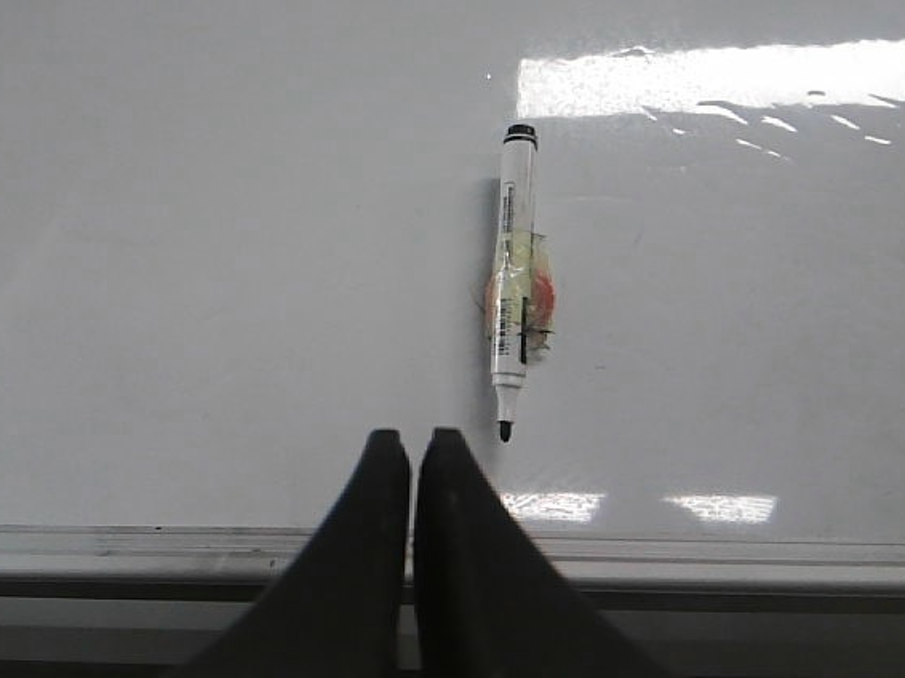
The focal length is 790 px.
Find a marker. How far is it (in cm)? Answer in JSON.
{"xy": [512, 263], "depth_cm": 34.1}
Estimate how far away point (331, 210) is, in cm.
36.9
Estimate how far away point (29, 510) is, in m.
0.32
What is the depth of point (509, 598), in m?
0.07
